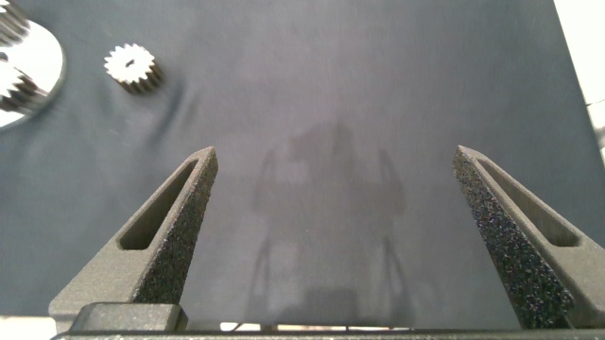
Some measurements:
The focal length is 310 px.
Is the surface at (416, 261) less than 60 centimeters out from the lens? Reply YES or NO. YES
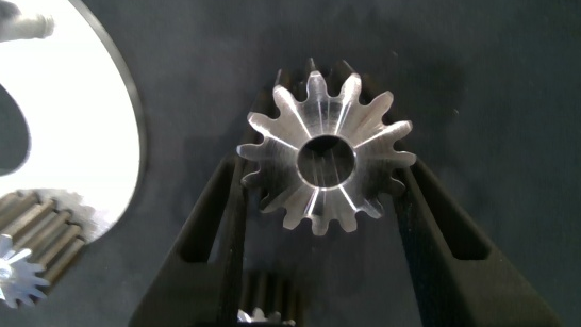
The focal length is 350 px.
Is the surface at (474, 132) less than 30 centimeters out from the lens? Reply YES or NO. YES
